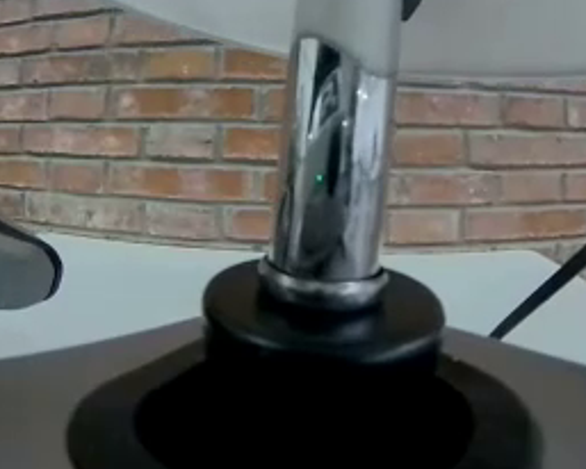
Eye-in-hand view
Of the point at (493, 221) and the point at (580, 335), the camera is closer to the point at (580, 335).
Of the point at (69, 39) and the chrome stem at (336, 142), the one nearer the lens is the chrome stem at (336, 142).
When the point at (23, 212) and the point at (543, 110) are compared by camera distance, the farther is the point at (23, 212).
The z-distance from the camera to the point at (83, 285) is 0.395 m.
Along the camera's viewing axis, the point at (176, 160) is 0.493 m out.
As the crow flies, the chrome stem at (336, 142) to the point at (23, 212) is 0.687 m.
